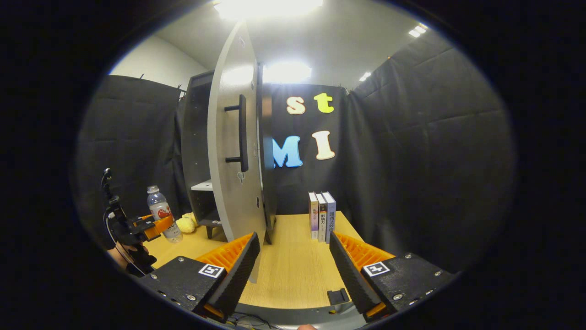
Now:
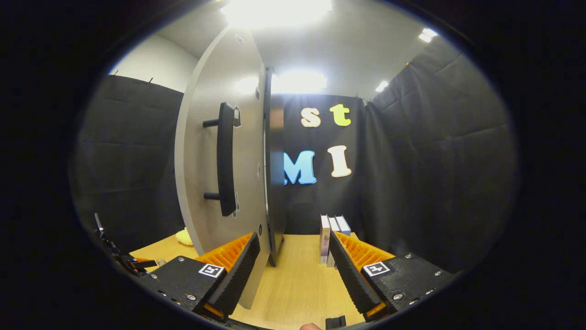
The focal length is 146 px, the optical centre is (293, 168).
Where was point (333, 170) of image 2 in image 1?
[318, 153]
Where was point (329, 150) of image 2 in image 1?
[314, 135]
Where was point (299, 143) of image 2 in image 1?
[285, 129]
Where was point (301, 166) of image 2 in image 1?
[288, 150]
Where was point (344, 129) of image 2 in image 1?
[328, 115]
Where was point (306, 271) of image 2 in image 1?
[300, 245]
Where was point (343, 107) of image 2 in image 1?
[326, 95]
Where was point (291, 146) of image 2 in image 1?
[278, 132]
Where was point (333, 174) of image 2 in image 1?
[318, 157]
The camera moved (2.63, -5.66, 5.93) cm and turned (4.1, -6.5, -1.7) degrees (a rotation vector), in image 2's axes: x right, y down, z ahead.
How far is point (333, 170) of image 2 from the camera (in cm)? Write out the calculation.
Same point in image 1: (318, 153)
Lens distortion: small
With the camera's turn undone = (318, 153) rotated by (-4.1, 6.5, 1.7) degrees = (336, 164)
Parallax in y = 164 − 170 = -6 px, too small to triangulate
Depth ≈ 106.1 cm
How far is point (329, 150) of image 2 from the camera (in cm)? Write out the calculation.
Same point in image 1: (314, 135)
Lens distortion: small
With the camera's turn undone = (314, 135) rotated by (-4.1, 6.5, 1.7) degrees = (332, 146)
Parallax in y = 146 − 150 = -4 px, too small to triangulate
Depth ≈ 109.4 cm
